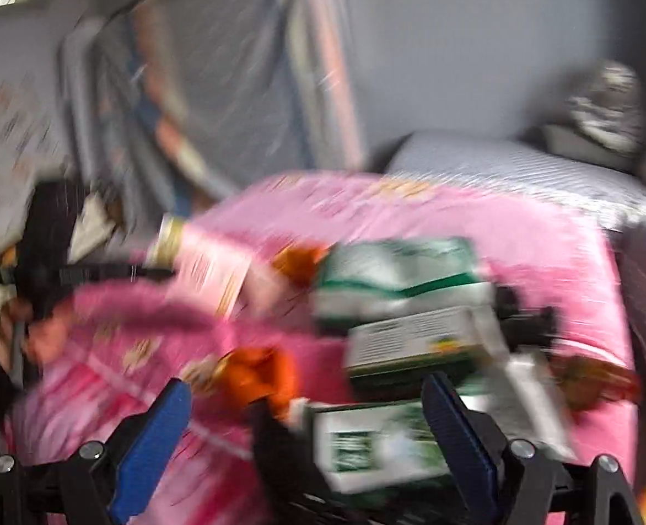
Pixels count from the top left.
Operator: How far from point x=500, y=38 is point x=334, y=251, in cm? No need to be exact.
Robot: Approximately 193 centimetres.
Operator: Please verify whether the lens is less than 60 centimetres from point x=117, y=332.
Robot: Yes
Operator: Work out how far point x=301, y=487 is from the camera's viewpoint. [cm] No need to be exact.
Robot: 15 centimetres from the camera.
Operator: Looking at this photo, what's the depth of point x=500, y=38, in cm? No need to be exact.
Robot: Around 141 centimetres.
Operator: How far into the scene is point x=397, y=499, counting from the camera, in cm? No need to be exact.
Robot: The depth is 14 centimetres.
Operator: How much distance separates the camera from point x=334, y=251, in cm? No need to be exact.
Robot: Depth: 36 centimetres.
